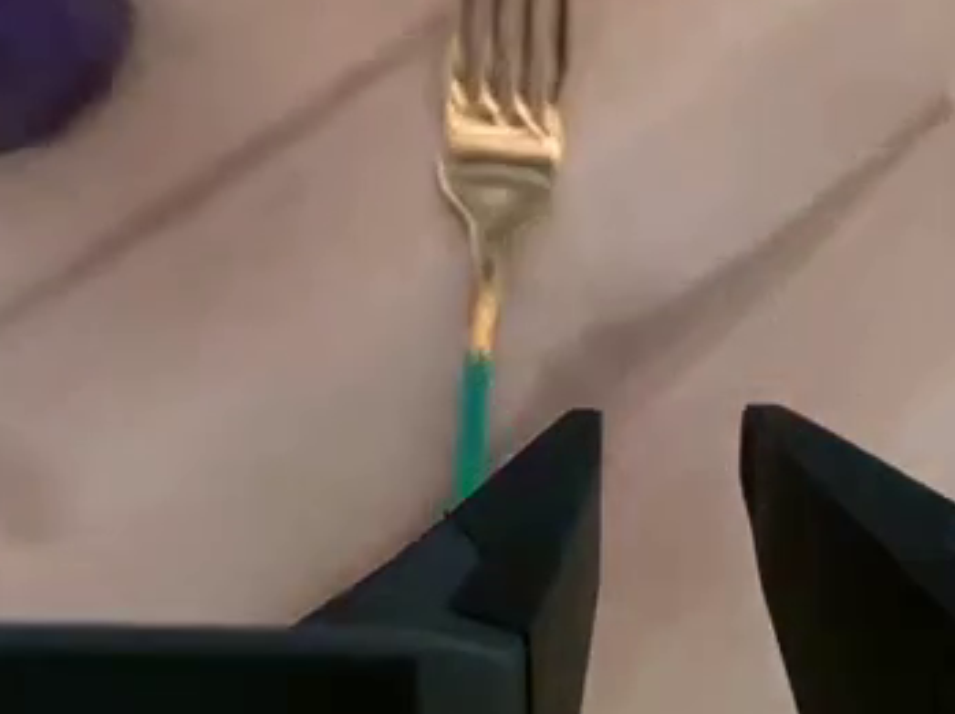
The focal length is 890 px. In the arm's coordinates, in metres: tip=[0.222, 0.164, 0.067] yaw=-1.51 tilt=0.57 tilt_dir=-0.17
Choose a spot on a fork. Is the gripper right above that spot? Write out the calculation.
Fork: pixel (493, 154)
Going straight down, the gripper lands at: (600, 466)
Offset right in the image ≈ -0.024 m
Offset up in the image ≈ 0.065 m
Image right, in the arm's axes = (cos(yaw), sin(yaw)) = (cos(-1.51), sin(-1.51)) = (0.061, -0.998)
Image up, in the arm's axes = (-sin(yaw), cos(yaw)) = (0.998, 0.061)
Move = offset right * image right + offset up * image up = -0.024 * (0.061, -0.998) + 0.065 * (0.998, 0.061) = (0.063, 0.028) m
Goal = tip + move = (0.222, 0.164) + (0.063, 0.028) = (0.285, 0.192) m
Length of the move = sqrt(0.063^2 + 0.028^2) = 0.069 m
Lined up (within 0.02 m)? 0.069 >= 0.02, so no
